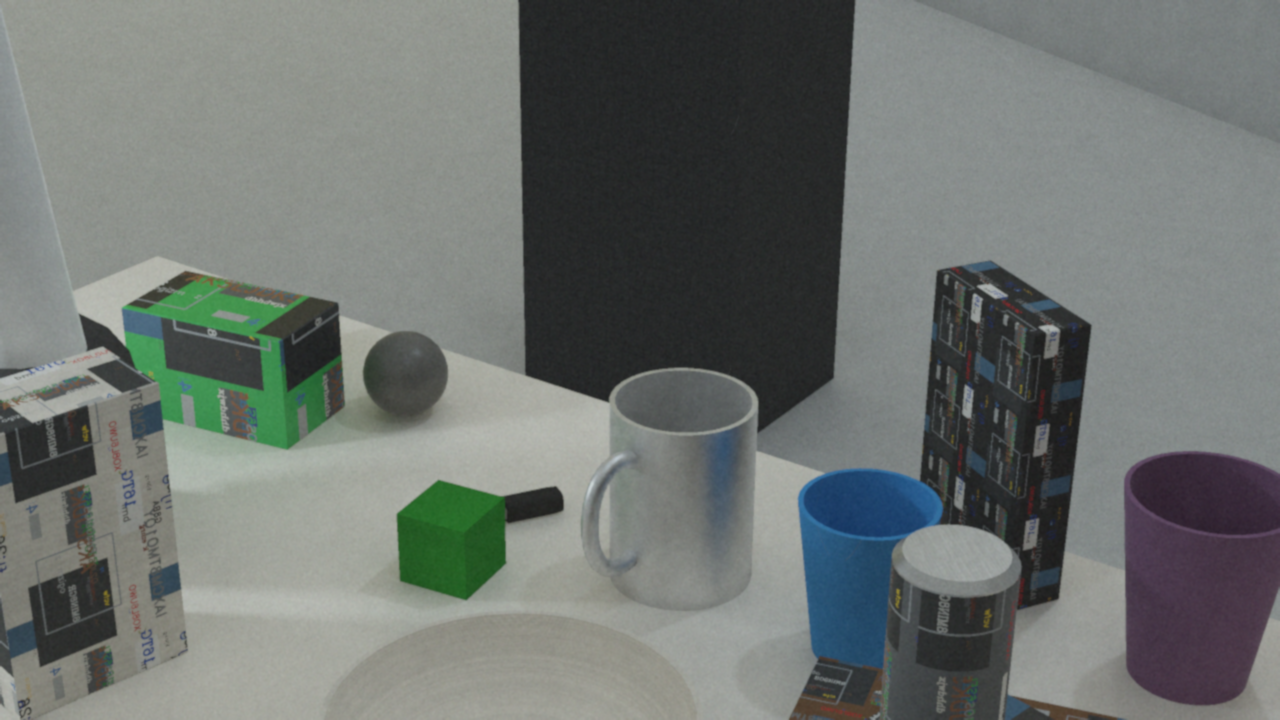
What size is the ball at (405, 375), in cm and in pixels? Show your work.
Physical size ≈ 5.5 cm
Endpoints: (405, 331), (405, 415)
Size in pixels = 415 − 331 = 84 px
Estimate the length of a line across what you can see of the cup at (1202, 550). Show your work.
Physical size ≈ 13.3 cm
Endpoints: (1202, 451), (1202, 705)
Size in pixels = 705 − 451 = 254 px
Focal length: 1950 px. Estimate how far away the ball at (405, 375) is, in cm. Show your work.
Distance from the camera = focal length × physical size ÷ size in pixels = 1950 × 5.5 ÷ 84 = 127.7 cm
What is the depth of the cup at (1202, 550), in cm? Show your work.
Distance from the camera = focal length × physical size ÷ size in pixels = 1950 × 13.3 ÷ 254 = 102.1 cm
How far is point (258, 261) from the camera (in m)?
3.561
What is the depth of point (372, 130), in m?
4.223
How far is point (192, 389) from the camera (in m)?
1.273
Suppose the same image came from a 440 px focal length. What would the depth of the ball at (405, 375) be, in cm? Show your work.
Distance from the camera = focal length × physical size ÷ size in pixels = 440 × 5.5 ÷ 84 = 28.8 cm
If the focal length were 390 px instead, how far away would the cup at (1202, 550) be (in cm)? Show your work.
Distance from the camera = focal length × physical size ÷ size in pixels = 390 × 13.3 ÷ 254 = 20.4 cm
